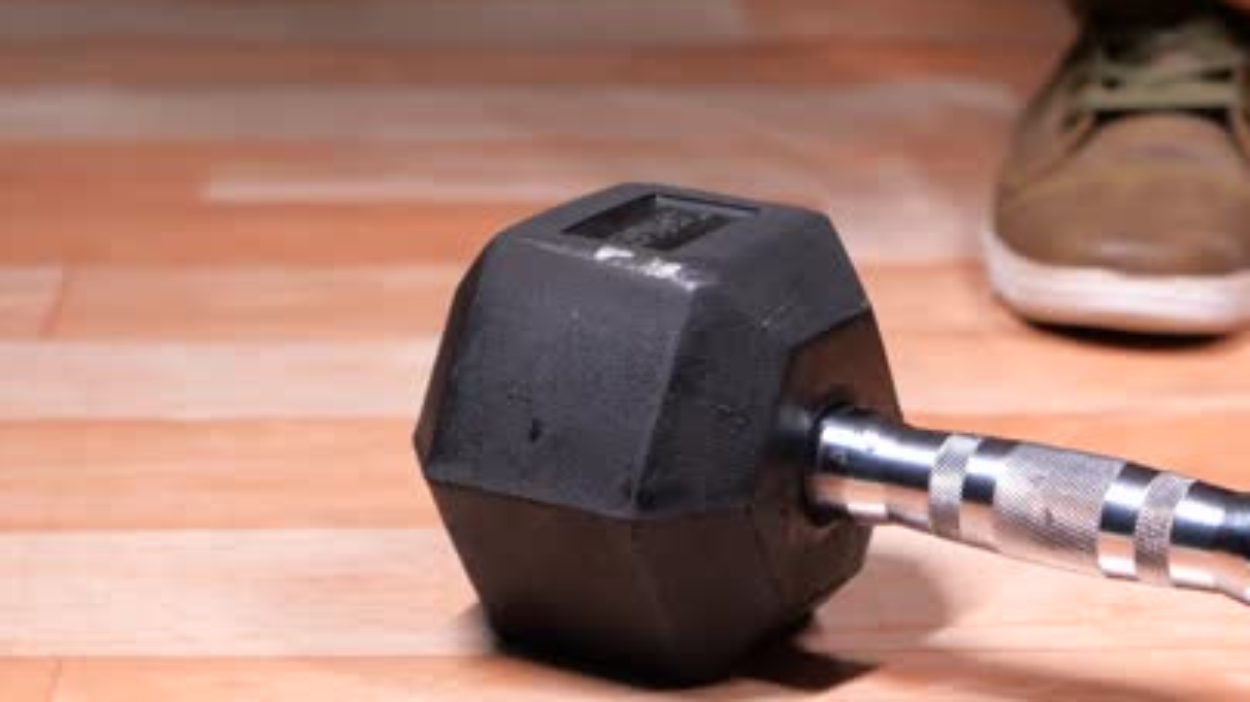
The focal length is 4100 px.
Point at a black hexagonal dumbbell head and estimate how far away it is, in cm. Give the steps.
Position in the image: (651, 428)
Endpoints: (589, 657), (700, 193)
Apparent size = sqrt((700 - 589)^2 + (657 - 193)^2) = 477 px
Physical size: about 13.2 cm
Distance = focal length * physical size / apparent size = 4100 * 13.2 / 477 = 113.5 cm
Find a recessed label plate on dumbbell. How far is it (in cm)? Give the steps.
Position in the image: (657, 221)
Endpoints: (567, 230), (753, 211)
Apparent size = sqrt((753 - 567)^2 + (230 - 211)^2) = 187 px
Physical size: about 5.4 cm
Distance = focal length * physical size / apparent size = 4100 * 5.4 / 187 = 118.4 cm
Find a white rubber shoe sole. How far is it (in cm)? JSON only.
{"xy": [1130, 295], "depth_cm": 143.0}
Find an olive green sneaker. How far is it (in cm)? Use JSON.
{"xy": [1146, 156], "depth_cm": 147.6}
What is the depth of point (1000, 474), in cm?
112.2
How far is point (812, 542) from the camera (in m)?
1.162
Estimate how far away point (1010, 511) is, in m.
1.119
